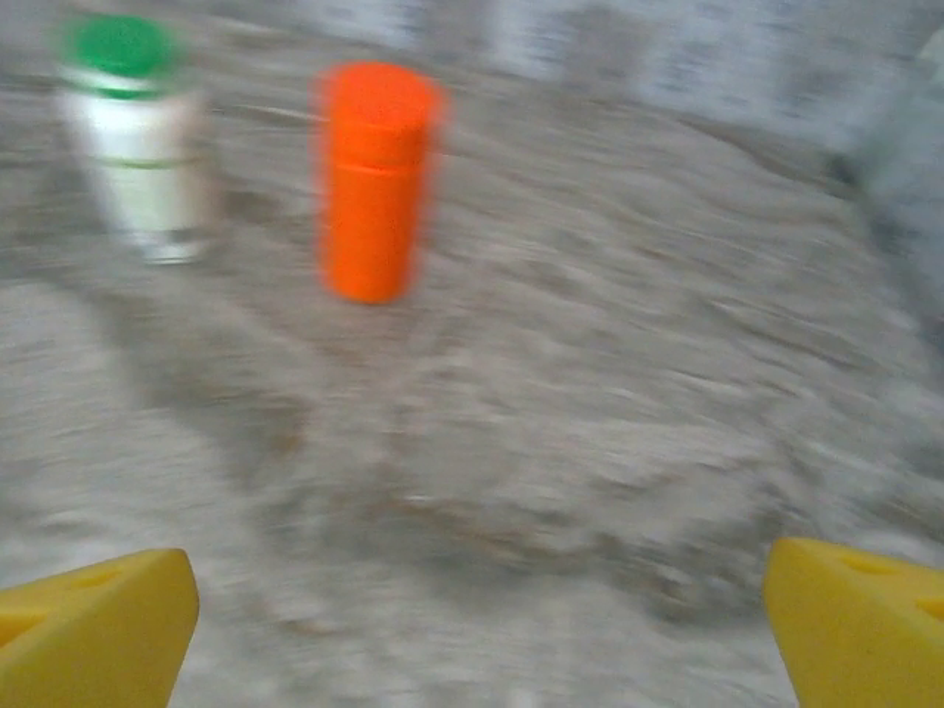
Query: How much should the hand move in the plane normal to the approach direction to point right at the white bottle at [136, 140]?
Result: 14.4 cm left; 5.1 cm up
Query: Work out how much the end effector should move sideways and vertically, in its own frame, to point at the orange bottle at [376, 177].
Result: 4.2 cm left; 3.5 cm up
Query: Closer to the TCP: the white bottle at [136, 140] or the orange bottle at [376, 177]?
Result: the orange bottle
